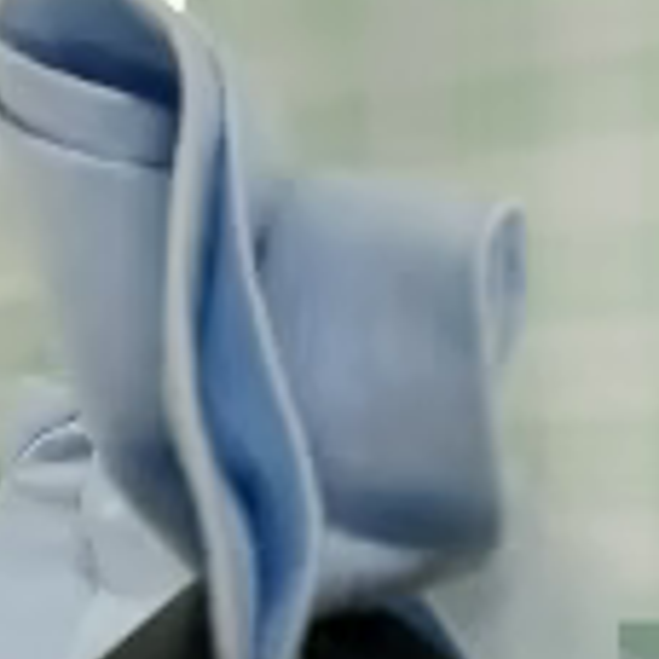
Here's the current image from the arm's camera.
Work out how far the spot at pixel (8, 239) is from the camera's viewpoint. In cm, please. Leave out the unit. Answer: 65.0
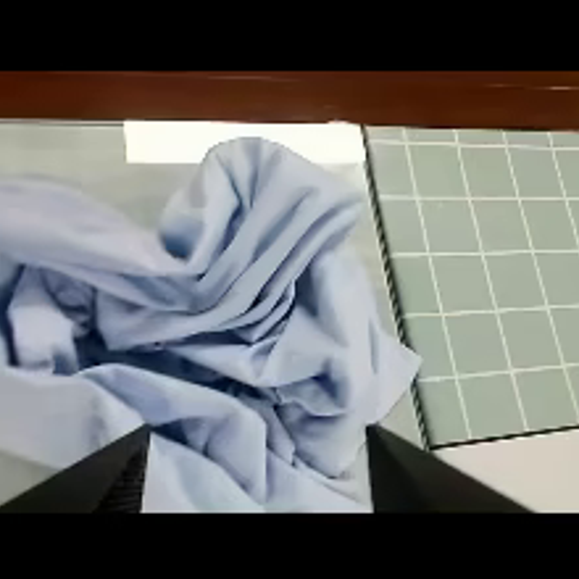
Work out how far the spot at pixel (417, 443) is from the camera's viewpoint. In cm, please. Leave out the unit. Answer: 44.9
